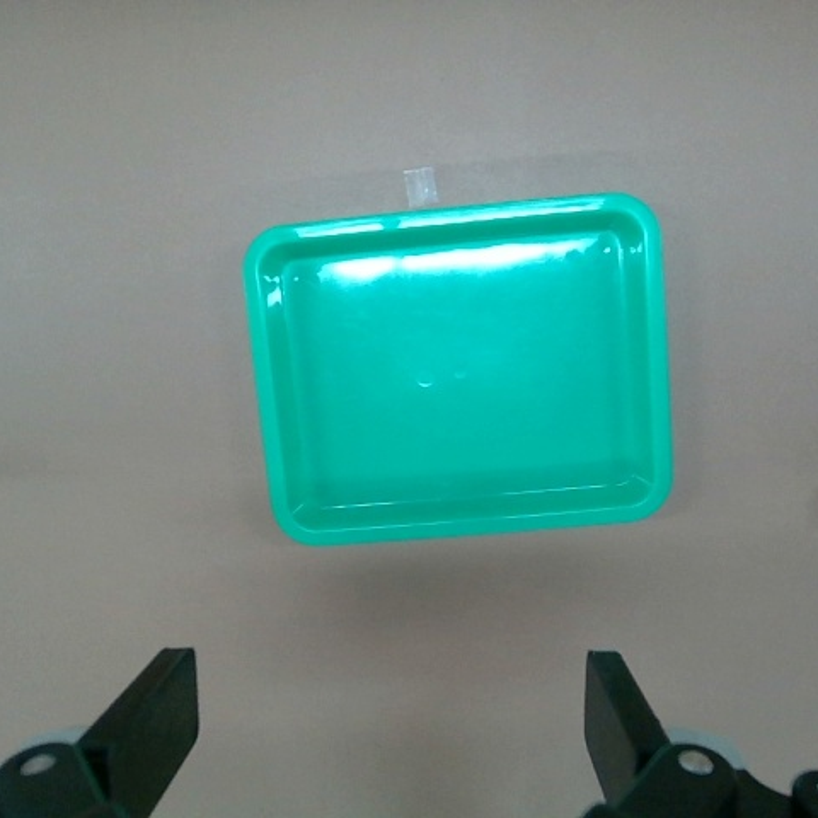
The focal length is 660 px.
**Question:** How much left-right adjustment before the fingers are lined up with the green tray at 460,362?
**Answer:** 3.2cm to the right.

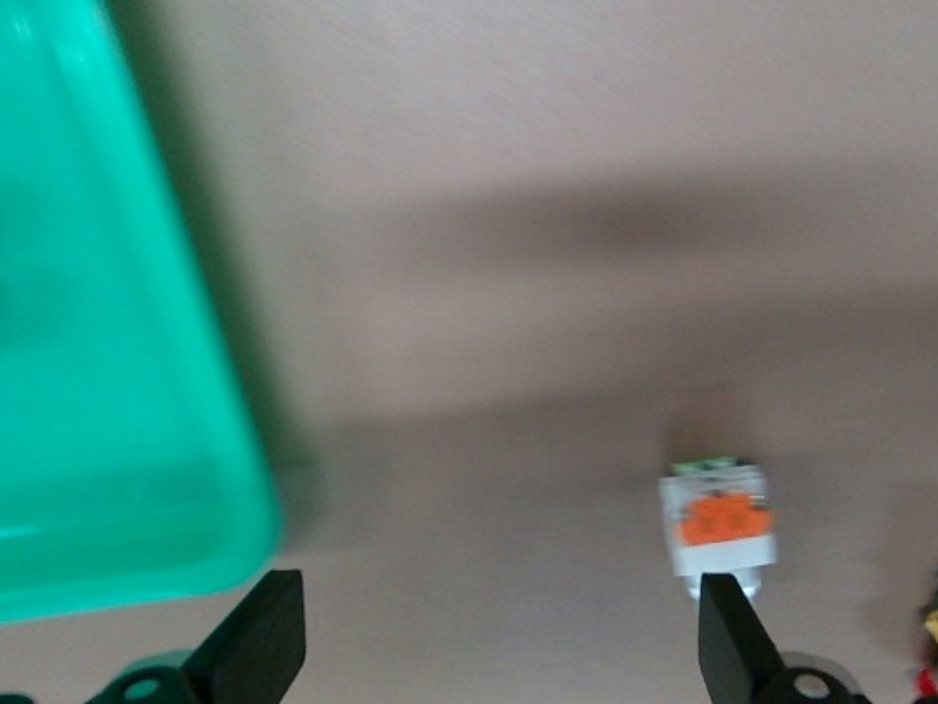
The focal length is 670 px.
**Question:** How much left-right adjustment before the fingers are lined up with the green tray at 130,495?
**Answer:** 17.0cm to the left.

